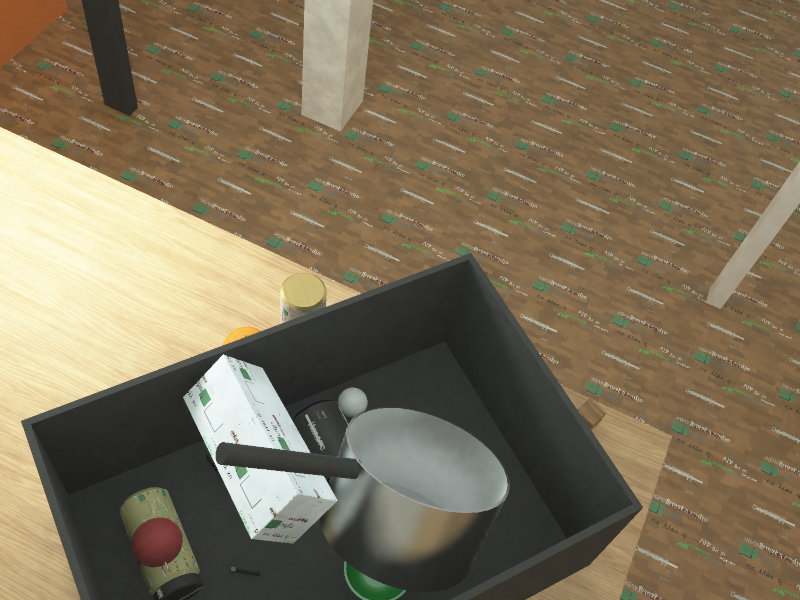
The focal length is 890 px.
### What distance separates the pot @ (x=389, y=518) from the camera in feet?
approx. 3.1 feet

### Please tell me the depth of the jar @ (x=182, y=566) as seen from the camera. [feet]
approx. 3.6 feet

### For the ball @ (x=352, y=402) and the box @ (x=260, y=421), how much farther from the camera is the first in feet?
approx. 0.8 feet

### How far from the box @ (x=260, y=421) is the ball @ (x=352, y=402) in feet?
approx. 0.9 feet

